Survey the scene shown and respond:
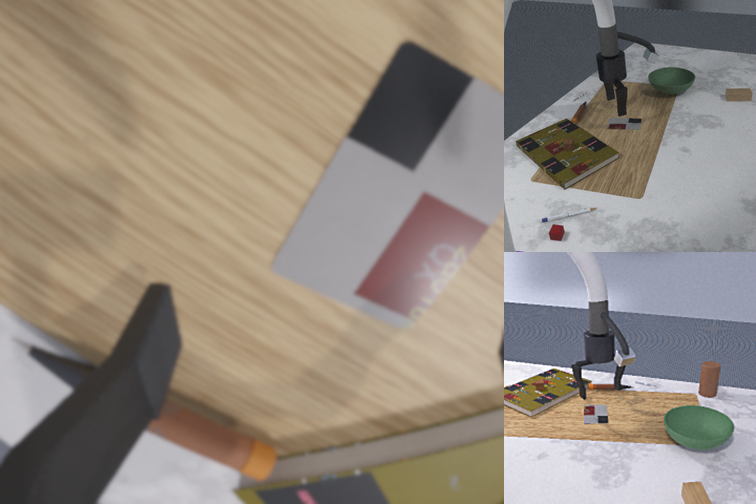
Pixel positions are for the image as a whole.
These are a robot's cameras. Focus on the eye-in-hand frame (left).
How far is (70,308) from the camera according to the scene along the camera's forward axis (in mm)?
209

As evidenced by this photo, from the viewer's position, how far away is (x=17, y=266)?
20.3 centimetres

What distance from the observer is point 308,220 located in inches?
6.72

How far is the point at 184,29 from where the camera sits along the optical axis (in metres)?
0.146

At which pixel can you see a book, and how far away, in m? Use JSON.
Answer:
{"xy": [461, 488], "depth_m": 0.213}

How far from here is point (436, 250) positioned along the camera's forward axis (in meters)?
0.169

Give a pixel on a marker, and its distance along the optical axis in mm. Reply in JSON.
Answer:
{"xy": [176, 423], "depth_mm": 217}

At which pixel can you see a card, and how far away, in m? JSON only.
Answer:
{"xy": [413, 189], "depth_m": 0.159}

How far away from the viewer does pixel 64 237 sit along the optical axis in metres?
0.191
